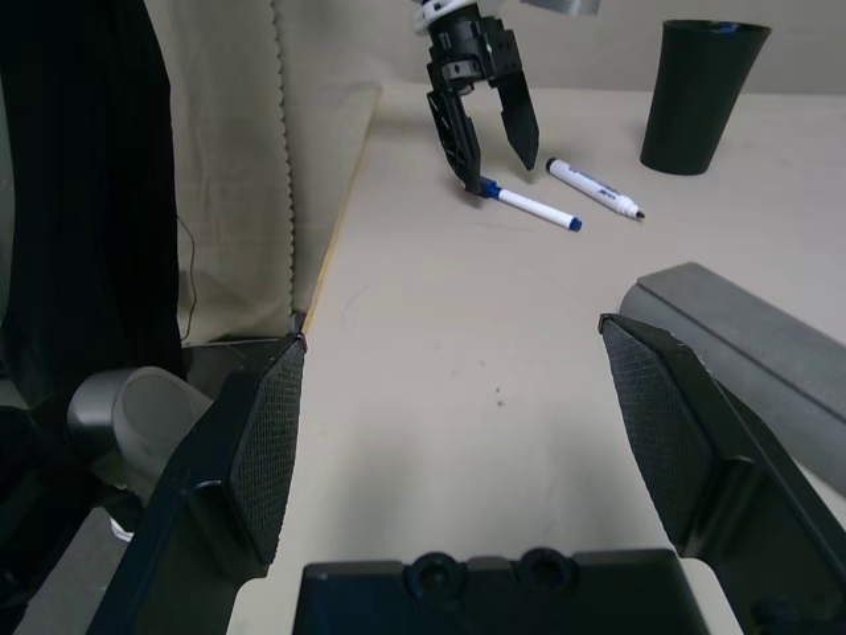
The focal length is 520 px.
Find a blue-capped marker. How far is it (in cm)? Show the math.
Location: (492, 191)
Opposite edges: (482, 186), (580, 226)
Apparent size = √((580 − 482)² + (226 − 186)²) = 106 px
Actual size ≈ 7.9 cm
Distance from the camera = focal length × actual size ÷ apparent size = 520 × 7.9 ÷ 106 = 38.8 cm
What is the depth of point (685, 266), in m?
0.273
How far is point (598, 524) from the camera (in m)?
0.189
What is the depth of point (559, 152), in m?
0.479
